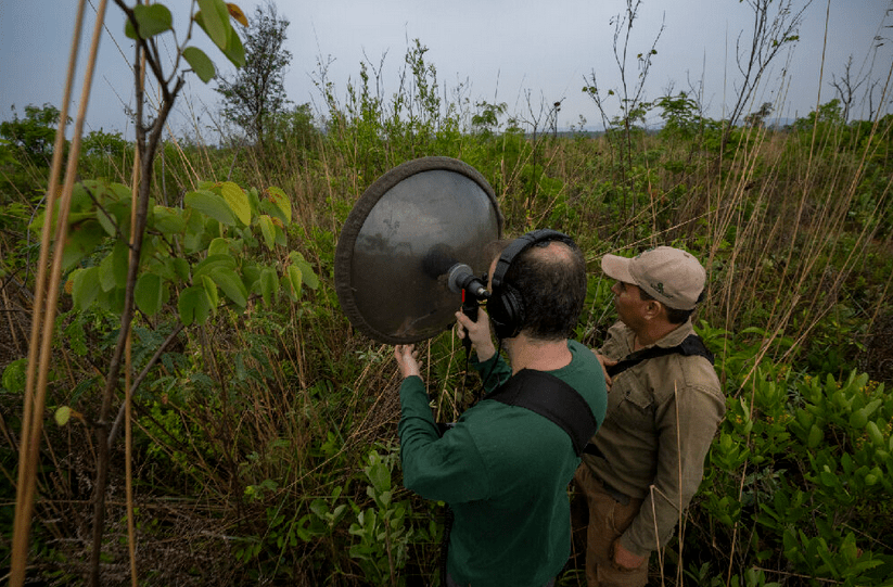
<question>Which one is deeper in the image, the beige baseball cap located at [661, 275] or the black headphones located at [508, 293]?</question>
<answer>the beige baseball cap</answer>
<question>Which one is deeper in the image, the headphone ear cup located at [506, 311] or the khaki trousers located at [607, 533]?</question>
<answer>the khaki trousers</answer>
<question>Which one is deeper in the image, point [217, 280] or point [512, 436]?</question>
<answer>point [512, 436]</answer>
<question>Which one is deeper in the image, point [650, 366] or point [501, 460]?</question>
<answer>point [650, 366]</answer>
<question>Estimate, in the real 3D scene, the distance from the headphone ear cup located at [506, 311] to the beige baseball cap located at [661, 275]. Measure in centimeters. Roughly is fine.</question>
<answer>55 centimeters</answer>
